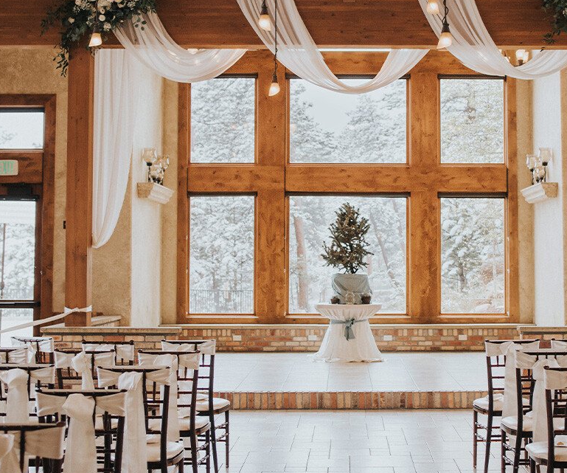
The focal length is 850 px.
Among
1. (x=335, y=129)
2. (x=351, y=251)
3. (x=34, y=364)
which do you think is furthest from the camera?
(x=335, y=129)

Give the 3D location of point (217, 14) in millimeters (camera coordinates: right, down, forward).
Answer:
(-669, -2259, 8595)

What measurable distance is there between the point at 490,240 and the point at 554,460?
27.6 feet

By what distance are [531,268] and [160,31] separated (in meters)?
6.92

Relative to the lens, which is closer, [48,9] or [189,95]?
[48,9]

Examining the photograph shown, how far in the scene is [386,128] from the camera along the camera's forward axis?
1294 centimetres

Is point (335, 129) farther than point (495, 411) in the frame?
Yes

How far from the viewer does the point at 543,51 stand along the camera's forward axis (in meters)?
8.61

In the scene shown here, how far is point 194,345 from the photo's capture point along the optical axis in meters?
6.27

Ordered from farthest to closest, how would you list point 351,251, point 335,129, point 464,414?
point 335,129 > point 351,251 > point 464,414

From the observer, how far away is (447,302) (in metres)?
12.8

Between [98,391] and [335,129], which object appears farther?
[335,129]

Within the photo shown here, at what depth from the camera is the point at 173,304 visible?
1292 centimetres

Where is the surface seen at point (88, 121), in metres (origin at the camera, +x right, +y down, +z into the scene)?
(-2.00, -1.18, 8.81)

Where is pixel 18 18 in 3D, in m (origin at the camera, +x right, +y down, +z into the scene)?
(-2.68, -2.20, 8.65)

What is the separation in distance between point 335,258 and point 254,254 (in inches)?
87.1

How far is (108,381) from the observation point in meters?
4.87

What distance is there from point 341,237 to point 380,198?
2.06m

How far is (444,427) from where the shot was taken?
7566 millimetres

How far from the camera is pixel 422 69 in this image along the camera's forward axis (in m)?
12.7

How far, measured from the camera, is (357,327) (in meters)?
10.8

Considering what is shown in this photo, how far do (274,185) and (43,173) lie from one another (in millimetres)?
3355

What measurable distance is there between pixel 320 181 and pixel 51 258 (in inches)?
159
